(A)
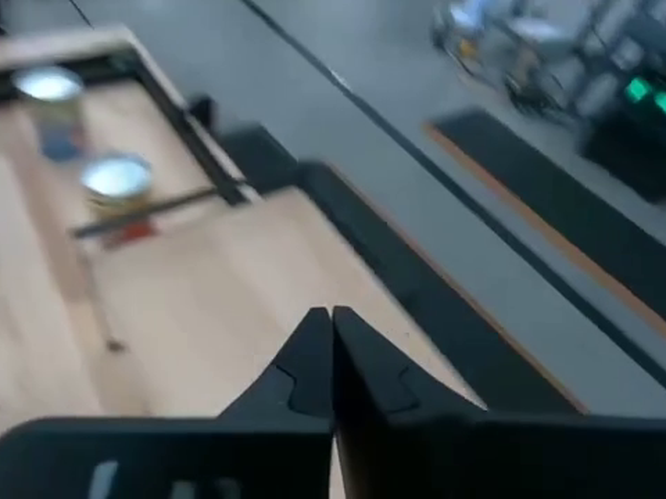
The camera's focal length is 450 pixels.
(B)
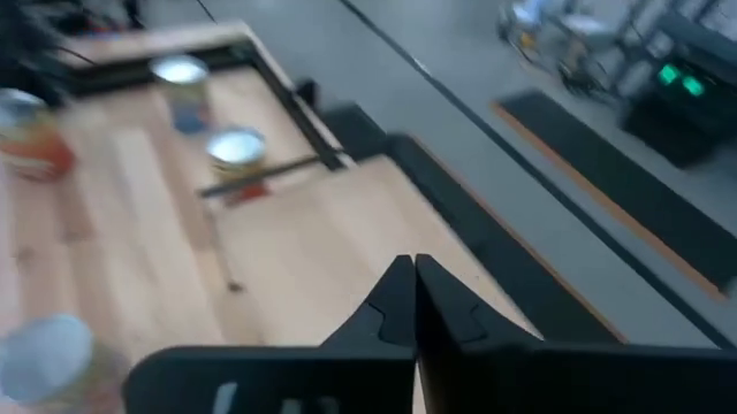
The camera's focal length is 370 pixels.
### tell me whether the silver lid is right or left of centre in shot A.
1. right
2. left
2. left

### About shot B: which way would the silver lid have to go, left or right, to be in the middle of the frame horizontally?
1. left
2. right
2. right

